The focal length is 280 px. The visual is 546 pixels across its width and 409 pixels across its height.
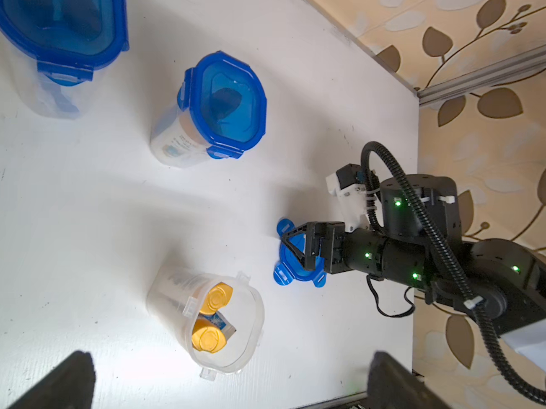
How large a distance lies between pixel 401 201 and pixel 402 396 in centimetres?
30.0

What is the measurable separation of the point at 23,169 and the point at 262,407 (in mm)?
443

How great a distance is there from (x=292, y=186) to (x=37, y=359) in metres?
0.412

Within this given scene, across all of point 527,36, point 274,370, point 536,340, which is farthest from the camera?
point 527,36

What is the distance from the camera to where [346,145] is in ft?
2.037

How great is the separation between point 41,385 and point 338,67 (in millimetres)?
667

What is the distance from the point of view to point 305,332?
1.652ft

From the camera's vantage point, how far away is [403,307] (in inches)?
28.73

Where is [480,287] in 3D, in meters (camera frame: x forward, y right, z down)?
(0.309, 0.200, 0.077)

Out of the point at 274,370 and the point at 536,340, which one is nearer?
the point at 536,340

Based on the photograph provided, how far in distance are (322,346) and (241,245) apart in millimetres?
254

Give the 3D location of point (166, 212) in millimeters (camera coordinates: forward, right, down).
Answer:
(348, -140, 9)

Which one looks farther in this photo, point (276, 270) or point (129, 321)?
point (276, 270)

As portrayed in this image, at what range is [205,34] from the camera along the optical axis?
40.6 centimetres

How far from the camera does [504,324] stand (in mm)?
306

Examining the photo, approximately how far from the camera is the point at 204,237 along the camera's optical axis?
0.384 meters

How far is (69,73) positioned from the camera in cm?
17.3

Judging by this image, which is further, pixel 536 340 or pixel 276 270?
pixel 276 270

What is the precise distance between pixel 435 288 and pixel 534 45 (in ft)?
2.224

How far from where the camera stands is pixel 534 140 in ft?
2.378

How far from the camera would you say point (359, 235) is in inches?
16.89

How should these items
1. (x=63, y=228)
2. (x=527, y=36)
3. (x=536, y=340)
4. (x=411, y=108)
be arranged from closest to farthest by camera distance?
(x=63, y=228) < (x=536, y=340) < (x=527, y=36) < (x=411, y=108)

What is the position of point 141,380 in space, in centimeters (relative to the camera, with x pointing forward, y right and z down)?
(31.5, -15.9, 19.9)
